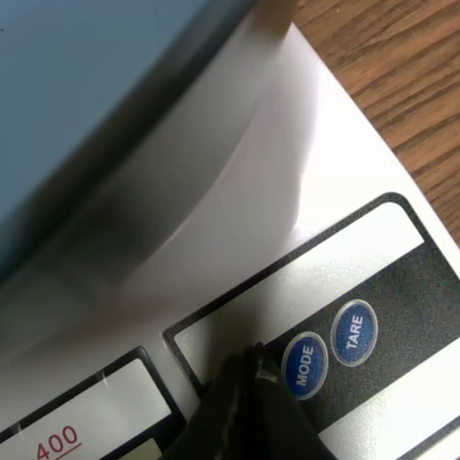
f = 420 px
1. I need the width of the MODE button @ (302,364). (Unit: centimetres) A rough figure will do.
1cm
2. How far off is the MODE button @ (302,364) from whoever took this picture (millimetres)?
99mm
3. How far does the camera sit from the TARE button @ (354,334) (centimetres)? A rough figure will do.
10cm
